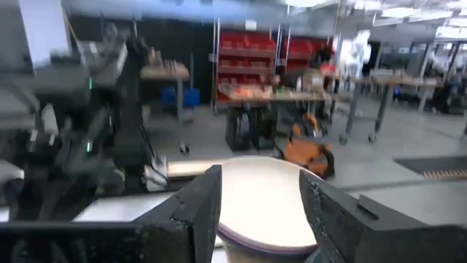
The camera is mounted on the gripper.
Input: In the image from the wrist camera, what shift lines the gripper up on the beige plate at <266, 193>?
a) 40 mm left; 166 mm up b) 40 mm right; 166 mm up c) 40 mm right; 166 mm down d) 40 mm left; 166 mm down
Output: c
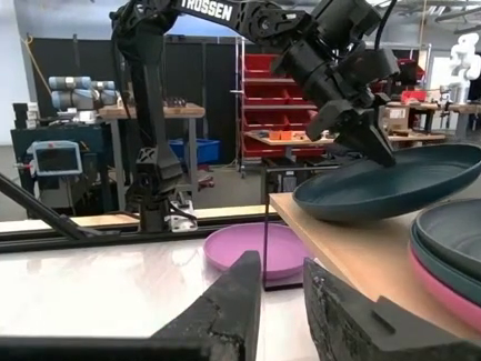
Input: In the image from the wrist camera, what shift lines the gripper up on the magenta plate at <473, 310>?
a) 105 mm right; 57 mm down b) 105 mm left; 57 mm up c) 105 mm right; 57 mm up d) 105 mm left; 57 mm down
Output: a
